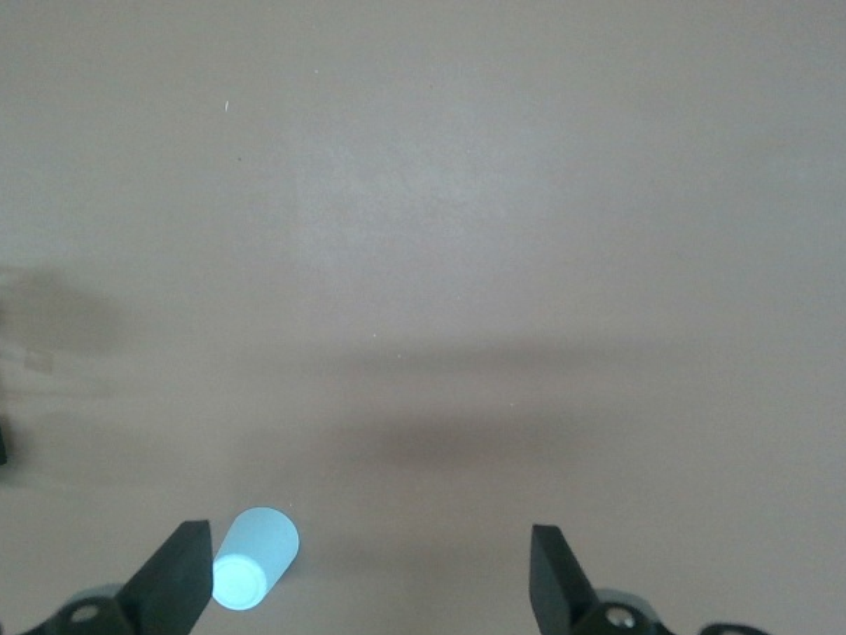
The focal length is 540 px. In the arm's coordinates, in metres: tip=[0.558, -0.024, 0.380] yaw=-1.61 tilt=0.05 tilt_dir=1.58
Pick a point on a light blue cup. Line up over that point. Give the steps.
Light blue cup: at (261, 545)
Spot straight below the gripper: (417, 352)
Offset right in the image ≈ -0.152 m
Offset up in the image ≈ -0.181 m
Image right, in the arm's axes = (cos(yaw), sin(yaw)) = (cos(-1.61), sin(-1.61)) = (-0.039, -0.999)
Image up, in the arm's axes = (-sin(yaw), cos(yaw)) = (0.999, -0.039)
Move = offset right × image right + offset up × image up = -0.152 × (-0.039, -0.999) + (-0.181) × (0.999, -0.039) = (-0.175, 0.159) m
New position = tip + move = (0.558, -0.024) + (-0.175, 0.159) = (0.383, 0.135) m
Length of the move = √((-0.175)² + 0.159²) = 0.236 m
Lined up already (within 0.02 m)? 0.236 ≥ 0.02, so no
